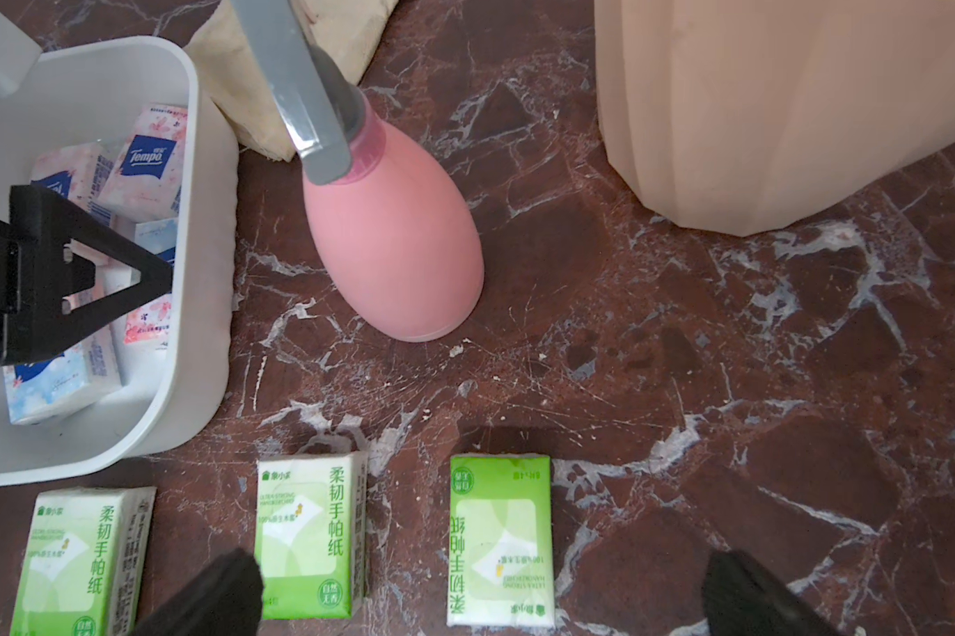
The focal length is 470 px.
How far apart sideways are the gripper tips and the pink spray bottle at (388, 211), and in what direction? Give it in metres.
0.039 metres left.

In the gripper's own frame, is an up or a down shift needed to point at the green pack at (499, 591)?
Down.

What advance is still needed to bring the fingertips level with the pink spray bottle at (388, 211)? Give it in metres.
0.118 metres.

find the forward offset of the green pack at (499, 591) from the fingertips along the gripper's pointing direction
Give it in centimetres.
8.1 centimetres.

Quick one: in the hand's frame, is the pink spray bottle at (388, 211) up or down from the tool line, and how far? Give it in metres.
0.034 metres up.

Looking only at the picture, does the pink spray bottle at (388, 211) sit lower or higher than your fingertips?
Higher.

